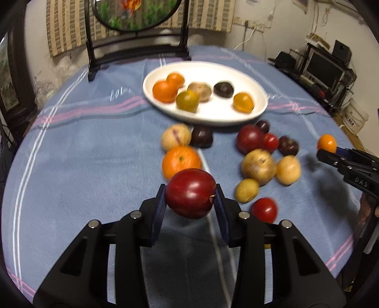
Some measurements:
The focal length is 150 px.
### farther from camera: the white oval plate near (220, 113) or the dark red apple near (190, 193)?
The white oval plate.

